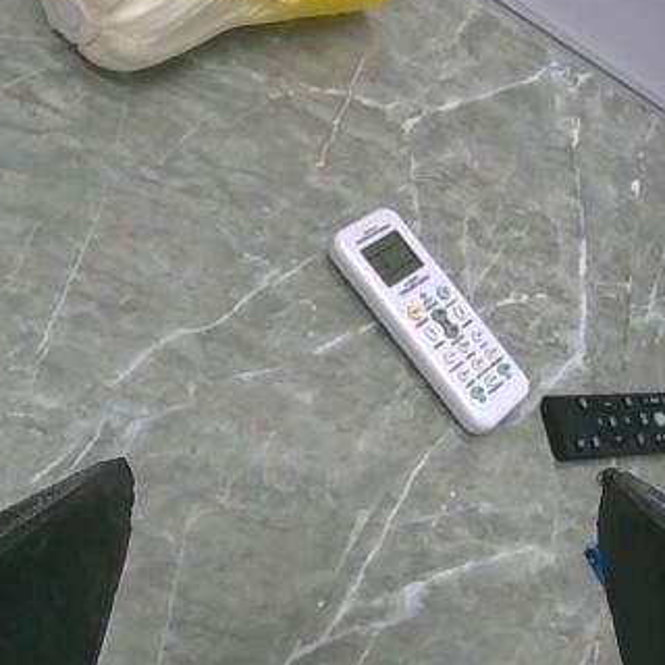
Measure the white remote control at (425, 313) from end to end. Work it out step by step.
True span ≈ 13.1 cm
Opposite edges: (353, 223), (506, 415)
Span in the image = √((506 − 353)² + (415 − 223)²) = 246 px
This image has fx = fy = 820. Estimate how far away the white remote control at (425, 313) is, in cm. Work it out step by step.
Distance = focal length × true span / span in the image = 820 × 13.1 / 246 = 43.7 cm
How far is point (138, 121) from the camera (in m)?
0.423
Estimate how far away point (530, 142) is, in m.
0.564
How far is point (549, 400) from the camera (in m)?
0.469
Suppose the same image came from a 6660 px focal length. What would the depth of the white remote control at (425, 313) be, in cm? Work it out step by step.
Distance = focal length × true span / span in the image = 6660 × 13.1 / 246 = 354.7 cm
